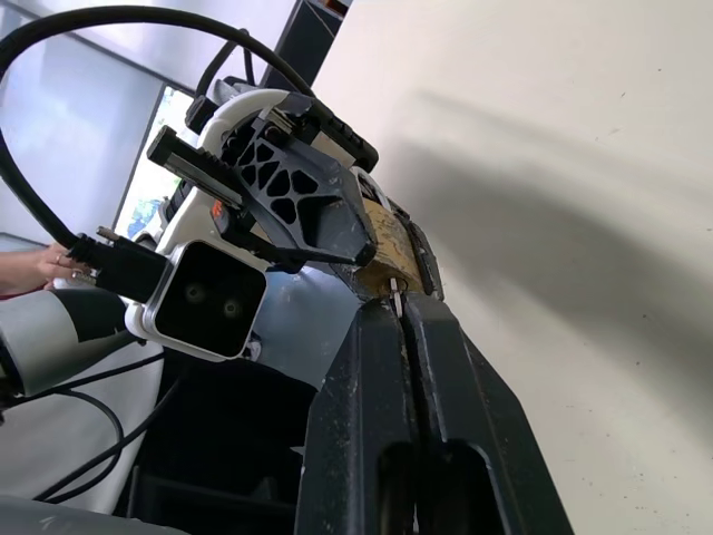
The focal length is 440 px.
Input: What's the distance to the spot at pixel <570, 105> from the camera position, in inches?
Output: Roughly 8.0 inches.
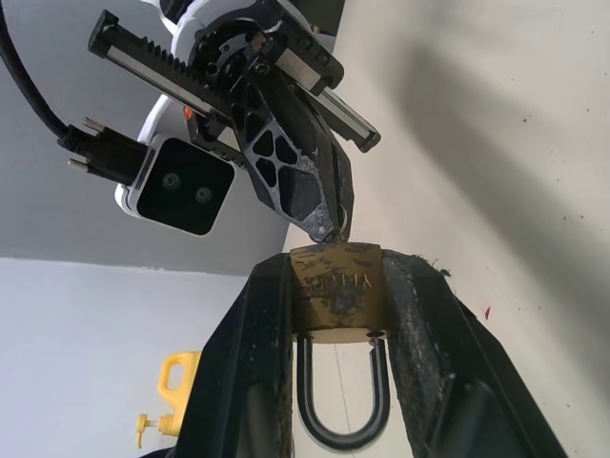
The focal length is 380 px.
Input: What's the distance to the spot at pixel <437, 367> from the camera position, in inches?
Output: Roughly 2.4 inches.
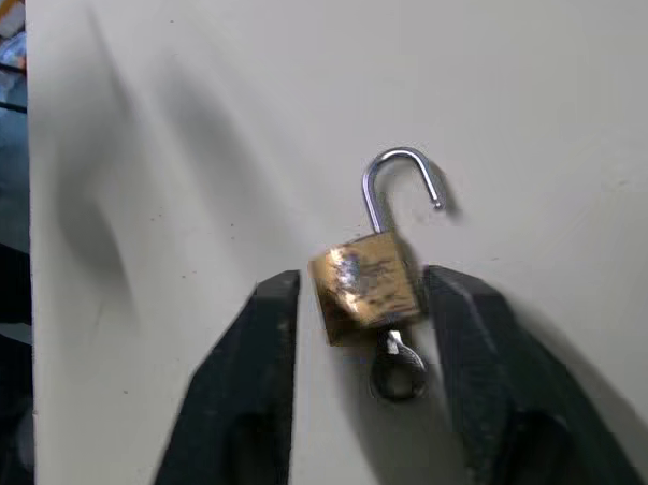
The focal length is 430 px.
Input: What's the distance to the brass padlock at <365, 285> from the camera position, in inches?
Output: Roughly 4.0 inches.
